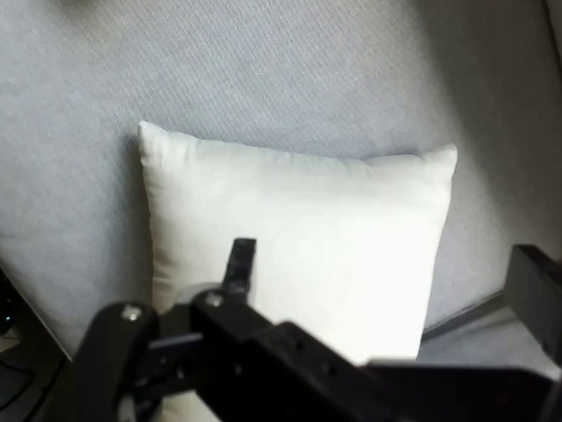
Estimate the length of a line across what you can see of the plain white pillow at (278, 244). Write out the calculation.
Actual size ≈ 24.7 cm
Opposite edges: (152, 235), (434, 256)
Size in the image = √((434 − 152)² + (256 − 235)²) = 283 px
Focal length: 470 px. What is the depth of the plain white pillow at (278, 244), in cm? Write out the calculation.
Distance from the camera = focal length × actual size / size in the image = 470 × 24.7 / 283 = 41.0 cm
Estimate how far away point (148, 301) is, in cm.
51.7
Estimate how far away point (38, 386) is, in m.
1.076
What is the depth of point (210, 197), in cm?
37.9
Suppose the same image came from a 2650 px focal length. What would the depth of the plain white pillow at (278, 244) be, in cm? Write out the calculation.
Distance from the camera = focal length × actual size / size in the image = 2650 × 24.7 / 283 = 231.3 cm
